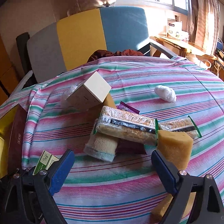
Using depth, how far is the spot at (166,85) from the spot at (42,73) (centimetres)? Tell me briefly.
From the spot at (166,85) to the spot at (42,73) it is 104 centimetres.

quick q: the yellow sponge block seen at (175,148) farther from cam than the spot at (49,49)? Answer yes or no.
no

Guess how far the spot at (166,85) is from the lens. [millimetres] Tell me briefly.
The estimated depth of the spot at (166,85) from the camera is 303 millimetres.

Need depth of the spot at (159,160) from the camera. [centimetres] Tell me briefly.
Looking through the camera, the spot at (159,160) is about 9 centimetres away.

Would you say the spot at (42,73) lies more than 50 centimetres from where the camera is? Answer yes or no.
yes

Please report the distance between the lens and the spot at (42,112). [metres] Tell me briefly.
Measured from the camera, the spot at (42,112) is 0.28 metres away.

